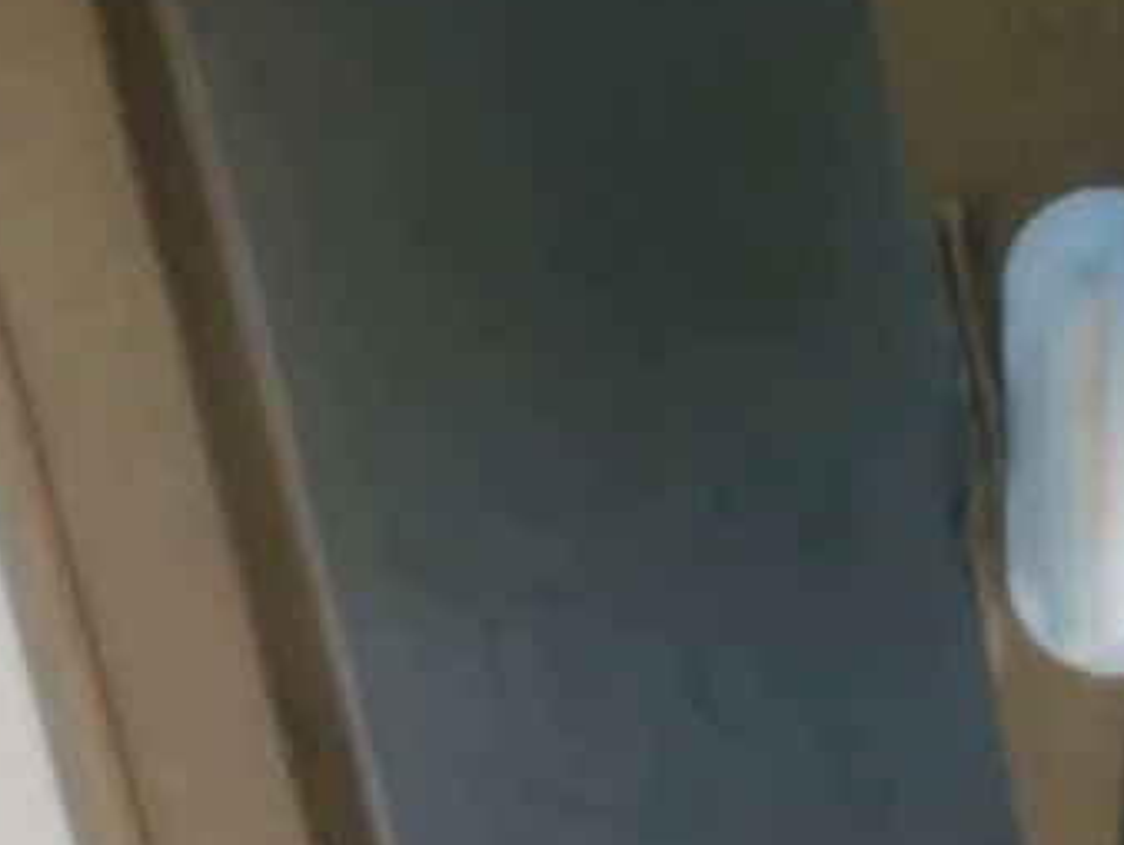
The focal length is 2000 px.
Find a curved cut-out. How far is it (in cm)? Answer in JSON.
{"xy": [1102, 274], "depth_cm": 14.9}
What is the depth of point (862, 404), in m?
0.168
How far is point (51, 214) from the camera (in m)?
0.206
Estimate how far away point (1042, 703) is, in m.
0.165
